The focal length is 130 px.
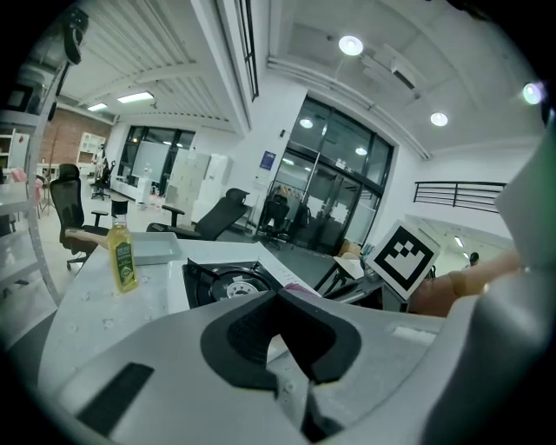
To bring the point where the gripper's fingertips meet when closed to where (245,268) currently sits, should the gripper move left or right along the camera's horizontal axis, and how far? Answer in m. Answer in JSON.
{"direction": "left", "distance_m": 0.091}

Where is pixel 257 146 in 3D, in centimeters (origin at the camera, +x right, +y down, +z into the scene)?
(-47.9, -197.3, 300.3)

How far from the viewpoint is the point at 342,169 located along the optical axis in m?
3.465

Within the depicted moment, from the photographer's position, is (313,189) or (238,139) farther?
(313,189)

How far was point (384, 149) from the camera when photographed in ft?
11.872

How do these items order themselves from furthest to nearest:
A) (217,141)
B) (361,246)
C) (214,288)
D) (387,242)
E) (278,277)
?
(361,246) > (217,141) > (278,277) > (214,288) > (387,242)

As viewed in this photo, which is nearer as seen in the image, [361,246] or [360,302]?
[360,302]

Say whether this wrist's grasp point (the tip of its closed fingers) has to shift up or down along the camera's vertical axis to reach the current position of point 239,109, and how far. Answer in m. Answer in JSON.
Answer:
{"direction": "up", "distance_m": 2.213}

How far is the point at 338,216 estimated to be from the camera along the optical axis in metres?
3.810

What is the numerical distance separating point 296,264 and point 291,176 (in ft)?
7.465

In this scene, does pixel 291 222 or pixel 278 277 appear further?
pixel 291 222

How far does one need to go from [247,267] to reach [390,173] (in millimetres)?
5586

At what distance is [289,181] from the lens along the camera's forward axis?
3423mm

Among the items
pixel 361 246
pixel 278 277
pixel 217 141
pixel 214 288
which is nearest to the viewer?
pixel 214 288

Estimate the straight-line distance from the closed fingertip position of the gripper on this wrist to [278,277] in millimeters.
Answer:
256

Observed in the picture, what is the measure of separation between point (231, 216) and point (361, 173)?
4.311 m

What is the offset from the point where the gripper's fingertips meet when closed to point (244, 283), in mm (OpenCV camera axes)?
(-81, 80, 169)

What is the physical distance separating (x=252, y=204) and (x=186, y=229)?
63.97 inches

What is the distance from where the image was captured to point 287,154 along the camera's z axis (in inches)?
129.49

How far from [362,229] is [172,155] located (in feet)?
21.248

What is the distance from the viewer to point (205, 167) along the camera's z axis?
2.635 meters

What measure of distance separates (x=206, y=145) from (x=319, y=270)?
13.415ft

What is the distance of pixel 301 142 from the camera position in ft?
10.810

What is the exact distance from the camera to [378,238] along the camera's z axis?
3.642 metres

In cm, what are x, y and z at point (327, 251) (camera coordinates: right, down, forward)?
(161.8, 84.6, 396.1)

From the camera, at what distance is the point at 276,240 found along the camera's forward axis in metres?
3.514

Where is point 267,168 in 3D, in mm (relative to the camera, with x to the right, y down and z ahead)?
(-238, -1417, 3126)
